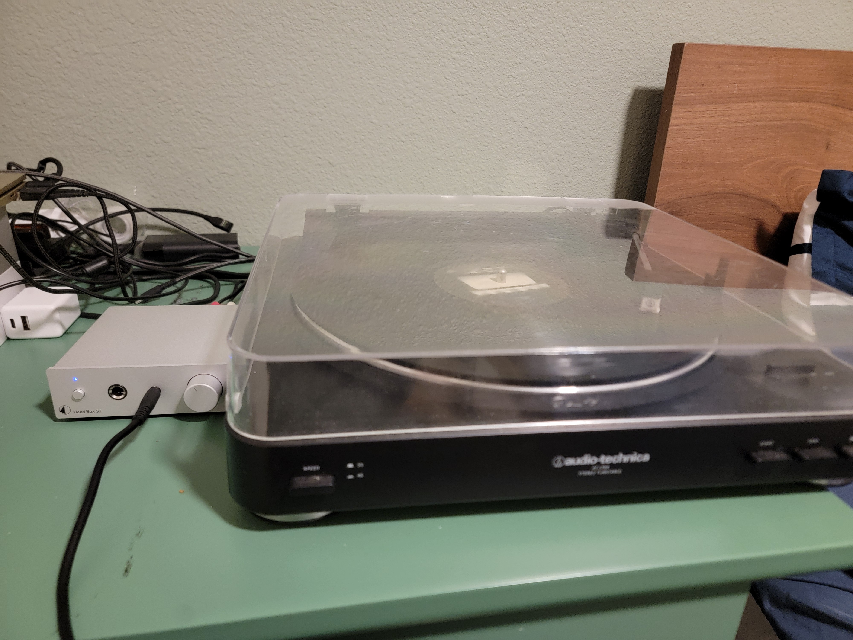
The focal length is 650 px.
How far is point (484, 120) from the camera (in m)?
0.696
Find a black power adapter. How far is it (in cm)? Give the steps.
Location: (186, 246)
Endpoints: (142, 249), (239, 242)
Apparent size = √((239 − 142)² + (249 − 242)²) = 97 px
Real size ≈ 9.8 cm
Distance = focal length × real size ÷ apparent size = 650 × 9.8 ÷ 97 = 65.7 cm
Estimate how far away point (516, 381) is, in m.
0.337
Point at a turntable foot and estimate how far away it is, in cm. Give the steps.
Location: (295, 516)
Endpoints: (255, 515), (331, 512)
Apparent size = √((331 − 255)² + (515 − 512)²) = 76 px
Real size ≈ 3.9 cm
Distance = focal length × real size ÷ apparent size = 650 × 3.9 ÷ 76 = 33.4 cm
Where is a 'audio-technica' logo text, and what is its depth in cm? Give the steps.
Location: (600, 459)
Endpoints: (551, 463), (651, 457)
Apparent size = √((651 − 551)² + (463 − 457)²) = 100 px
Real size ≈ 5.3 cm
Distance = focal length × real size ÷ apparent size = 650 × 5.3 ÷ 100 = 34.5 cm
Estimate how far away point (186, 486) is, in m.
0.363
